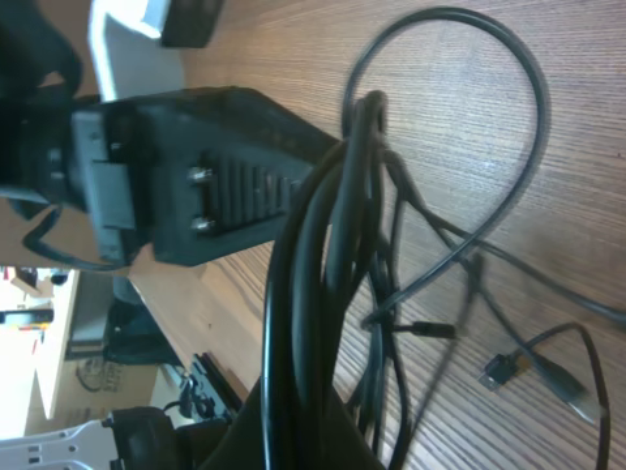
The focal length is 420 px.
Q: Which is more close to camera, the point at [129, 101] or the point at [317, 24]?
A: the point at [129, 101]
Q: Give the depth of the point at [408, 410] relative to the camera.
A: ~0.336 m
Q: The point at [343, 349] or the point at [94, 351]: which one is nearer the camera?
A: the point at [343, 349]
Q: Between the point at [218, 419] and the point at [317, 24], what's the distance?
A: ~0.471 m
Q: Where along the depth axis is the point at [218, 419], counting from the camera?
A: ~0.497 m
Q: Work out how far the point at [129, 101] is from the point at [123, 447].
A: ~0.348 m
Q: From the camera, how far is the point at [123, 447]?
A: ~0.378 m
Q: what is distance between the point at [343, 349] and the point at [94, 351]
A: ~2.306 m
